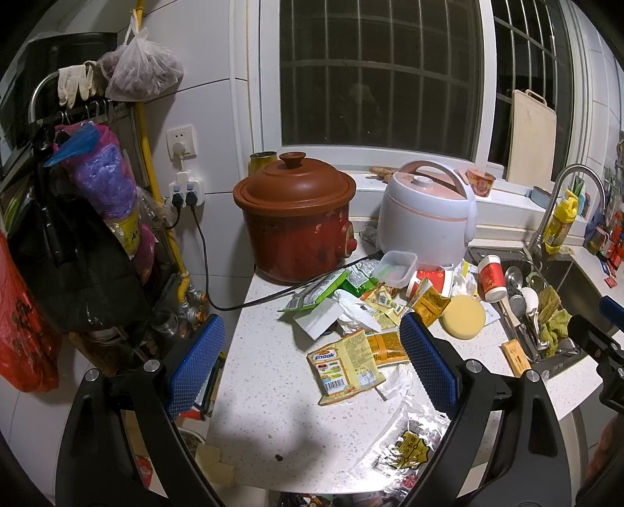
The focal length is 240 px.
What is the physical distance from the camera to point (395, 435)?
0.235 m

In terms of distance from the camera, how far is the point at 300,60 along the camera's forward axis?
1.680ft

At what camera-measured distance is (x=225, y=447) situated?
22.2 centimetres

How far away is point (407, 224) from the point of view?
1.344 ft

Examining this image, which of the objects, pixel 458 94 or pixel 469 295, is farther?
pixel 458 94

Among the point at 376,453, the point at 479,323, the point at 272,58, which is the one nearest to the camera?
the point at 376,453

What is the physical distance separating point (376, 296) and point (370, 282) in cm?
4.0

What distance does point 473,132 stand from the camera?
1.850ft

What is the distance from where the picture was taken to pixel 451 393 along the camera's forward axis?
6.0 centimetres

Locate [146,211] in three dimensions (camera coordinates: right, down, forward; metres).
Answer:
(-0.433, -0.111, 0.508)

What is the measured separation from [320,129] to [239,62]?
30.3cm

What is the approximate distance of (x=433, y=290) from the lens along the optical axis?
373mm

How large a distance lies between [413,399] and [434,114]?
735 millimetres

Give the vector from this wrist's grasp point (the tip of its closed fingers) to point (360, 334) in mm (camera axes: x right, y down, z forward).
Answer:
(70, 84, 205)

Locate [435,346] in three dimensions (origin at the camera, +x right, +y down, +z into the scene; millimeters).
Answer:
(48, 36, 81)

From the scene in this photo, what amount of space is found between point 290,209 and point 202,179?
14.08 inches

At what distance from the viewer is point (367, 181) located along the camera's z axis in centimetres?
60.6

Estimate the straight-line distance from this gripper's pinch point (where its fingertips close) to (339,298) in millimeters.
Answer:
239

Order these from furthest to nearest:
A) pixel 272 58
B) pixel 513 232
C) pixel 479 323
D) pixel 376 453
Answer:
pixel 513 232
pixel 272 58
pixel 479 323
pixel 376 453

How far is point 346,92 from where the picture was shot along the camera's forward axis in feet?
1.855

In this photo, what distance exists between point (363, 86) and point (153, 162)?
2.063 ft

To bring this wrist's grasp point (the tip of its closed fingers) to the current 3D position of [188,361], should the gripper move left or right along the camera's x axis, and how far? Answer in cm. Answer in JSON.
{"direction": "left", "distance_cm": 4.6}

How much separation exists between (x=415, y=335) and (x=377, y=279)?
1.161 ft

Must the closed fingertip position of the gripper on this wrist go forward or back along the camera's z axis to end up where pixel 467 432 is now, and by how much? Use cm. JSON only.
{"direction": "back", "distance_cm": 9.0}

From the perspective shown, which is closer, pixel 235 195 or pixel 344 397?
pixel 344 397

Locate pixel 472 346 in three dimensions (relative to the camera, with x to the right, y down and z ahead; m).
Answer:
(0.280, 0.163, 0.334)

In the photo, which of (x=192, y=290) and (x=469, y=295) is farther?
(x=192, y=290)
